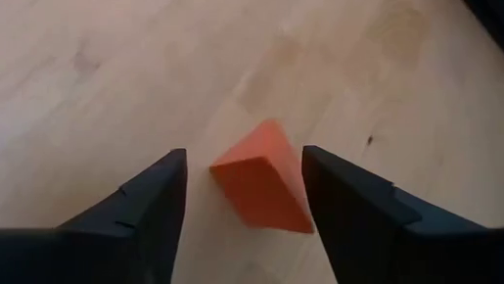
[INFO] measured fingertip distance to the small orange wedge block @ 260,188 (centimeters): 1.0
